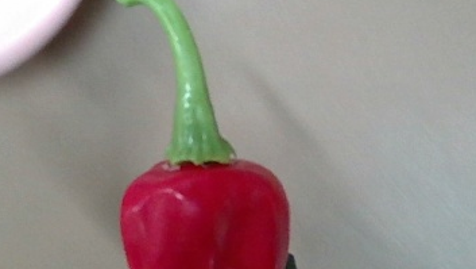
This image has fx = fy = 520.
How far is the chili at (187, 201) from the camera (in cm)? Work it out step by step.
True span ≈ 4.0 cm
Opposite edges: (122, 203), (287, 199)
Apparent span = √((287 − 122)² + (203 − 199)²) = 165 px
Depth = focal length × true span ÷ apparent span = 520 × 4.0 ÷ 165 = 12.6 cm
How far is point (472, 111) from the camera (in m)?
0.276
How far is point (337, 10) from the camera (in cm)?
27.0
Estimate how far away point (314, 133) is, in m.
0.280
